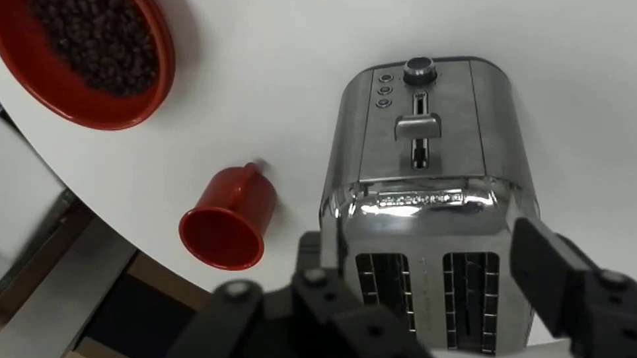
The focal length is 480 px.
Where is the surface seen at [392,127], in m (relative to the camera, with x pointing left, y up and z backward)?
(-0.053, 0.037, -0.347)

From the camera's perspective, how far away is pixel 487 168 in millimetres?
294

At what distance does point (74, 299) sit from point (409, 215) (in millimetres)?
1178

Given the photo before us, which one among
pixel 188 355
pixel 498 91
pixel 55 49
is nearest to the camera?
pixel 188 355

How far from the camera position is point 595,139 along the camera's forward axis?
439 mm

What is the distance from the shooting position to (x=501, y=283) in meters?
0.30

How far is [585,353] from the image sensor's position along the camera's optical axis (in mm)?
100

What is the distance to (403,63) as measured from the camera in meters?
0.42

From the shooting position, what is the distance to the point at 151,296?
98.7 cm

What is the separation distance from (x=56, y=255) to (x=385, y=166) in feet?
2.54

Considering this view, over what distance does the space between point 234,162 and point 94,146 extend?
168mm

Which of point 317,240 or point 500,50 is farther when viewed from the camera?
point 500,50

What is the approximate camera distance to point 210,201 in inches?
19.41

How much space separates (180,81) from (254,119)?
82mm

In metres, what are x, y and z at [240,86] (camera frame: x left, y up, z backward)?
(0.076, 0.091, -0.483)

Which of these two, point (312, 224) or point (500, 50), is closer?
point (500, 50)

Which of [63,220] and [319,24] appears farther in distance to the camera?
[63,220]

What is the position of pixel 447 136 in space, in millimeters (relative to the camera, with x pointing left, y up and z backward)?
(-87, 29, -324)

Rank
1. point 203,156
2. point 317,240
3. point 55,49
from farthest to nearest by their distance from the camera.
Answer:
point 203,156
point 55,49
point 317,240

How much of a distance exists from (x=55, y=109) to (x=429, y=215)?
36.5 centimetres

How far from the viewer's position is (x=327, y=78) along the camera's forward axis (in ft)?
1.50

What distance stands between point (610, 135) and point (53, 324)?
1246 millimetres

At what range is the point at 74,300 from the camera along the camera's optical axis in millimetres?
1228
